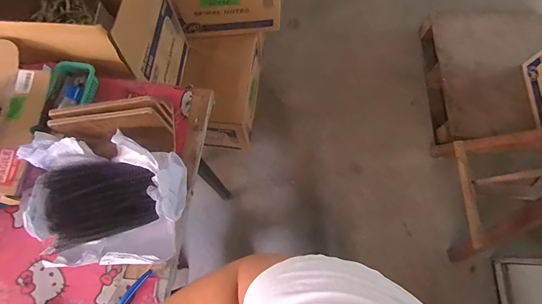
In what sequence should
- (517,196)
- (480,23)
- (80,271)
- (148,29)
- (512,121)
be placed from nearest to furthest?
(80,271) < (148,29) < (517,196) < (512,121) < (480,23)

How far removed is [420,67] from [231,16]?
3.311 ft

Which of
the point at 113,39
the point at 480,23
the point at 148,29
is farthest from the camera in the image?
the point at 480,23

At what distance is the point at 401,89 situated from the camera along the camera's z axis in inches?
57.74

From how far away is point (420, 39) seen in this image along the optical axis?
1.515 m

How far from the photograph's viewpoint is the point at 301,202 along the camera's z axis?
1.334m

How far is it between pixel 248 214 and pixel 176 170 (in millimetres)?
677

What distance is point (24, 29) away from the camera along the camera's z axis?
0.566 m

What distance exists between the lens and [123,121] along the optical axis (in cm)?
54.1

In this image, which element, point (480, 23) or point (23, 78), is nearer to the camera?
point (23, 78)

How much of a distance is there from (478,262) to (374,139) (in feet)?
2.162

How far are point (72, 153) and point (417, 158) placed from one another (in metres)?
1.316

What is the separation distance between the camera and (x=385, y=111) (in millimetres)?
1446

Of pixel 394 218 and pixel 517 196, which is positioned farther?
pixel 394 218

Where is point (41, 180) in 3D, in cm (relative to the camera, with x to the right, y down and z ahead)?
(-42.6, 5.2, 53.4)

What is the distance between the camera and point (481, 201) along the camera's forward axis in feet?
3.514

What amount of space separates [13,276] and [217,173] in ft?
2.840

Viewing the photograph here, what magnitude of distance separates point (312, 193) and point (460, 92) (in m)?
0.833

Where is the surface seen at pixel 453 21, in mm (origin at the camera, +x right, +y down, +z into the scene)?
(971, -693, 1524)

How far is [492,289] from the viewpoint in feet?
3.717

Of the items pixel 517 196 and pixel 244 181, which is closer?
pixel 517 196

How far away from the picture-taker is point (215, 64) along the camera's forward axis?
1.124 meters

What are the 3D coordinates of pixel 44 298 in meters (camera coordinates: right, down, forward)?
(-0.414, 0.268, 0.524)
